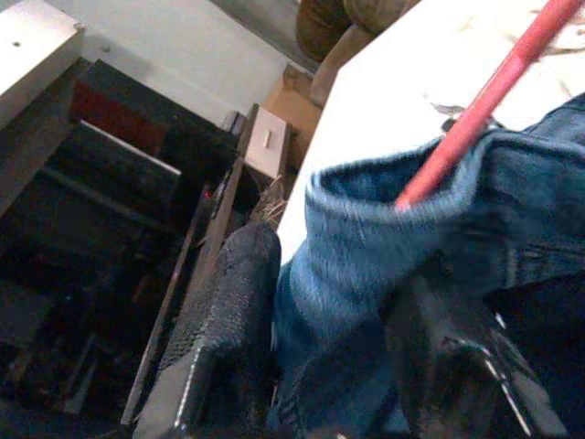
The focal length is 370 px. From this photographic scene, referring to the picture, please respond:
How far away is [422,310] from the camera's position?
59mm

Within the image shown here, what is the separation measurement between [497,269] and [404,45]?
0.541 meters

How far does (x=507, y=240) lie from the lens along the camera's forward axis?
8.6 centimetres

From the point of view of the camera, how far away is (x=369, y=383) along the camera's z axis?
0.310 feet

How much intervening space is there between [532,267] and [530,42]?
54mm

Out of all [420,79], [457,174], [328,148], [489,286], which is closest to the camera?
[457,174]

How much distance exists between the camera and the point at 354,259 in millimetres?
64

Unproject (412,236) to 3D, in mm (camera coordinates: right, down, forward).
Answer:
(19, 3, 60)

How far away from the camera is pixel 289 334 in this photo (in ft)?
0.246

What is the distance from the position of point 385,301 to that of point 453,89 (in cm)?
32.2

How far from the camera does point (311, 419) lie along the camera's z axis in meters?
0.097

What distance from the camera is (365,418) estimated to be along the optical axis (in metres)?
0.101

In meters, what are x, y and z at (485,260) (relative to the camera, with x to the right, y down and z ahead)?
(0.046, 0.010, 0.089)

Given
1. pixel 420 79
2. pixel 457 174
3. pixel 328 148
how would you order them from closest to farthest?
1. pixel 457 174
2. pixel 420 79
3. pixel 328 148

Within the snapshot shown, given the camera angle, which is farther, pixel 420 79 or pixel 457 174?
pixel 420 79

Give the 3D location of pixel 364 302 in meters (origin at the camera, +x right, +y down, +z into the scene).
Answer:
(0.013, 0.015, 0.068)

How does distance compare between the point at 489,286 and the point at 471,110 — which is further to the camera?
the point at 489,286

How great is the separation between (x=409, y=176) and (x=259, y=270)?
35 mm

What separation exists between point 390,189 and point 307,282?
0.082 ft

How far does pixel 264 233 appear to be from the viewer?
0.285 ft

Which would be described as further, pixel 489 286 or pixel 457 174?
pixel 489 286

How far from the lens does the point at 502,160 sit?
7.0 cm

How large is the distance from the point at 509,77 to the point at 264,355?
64 millimetres
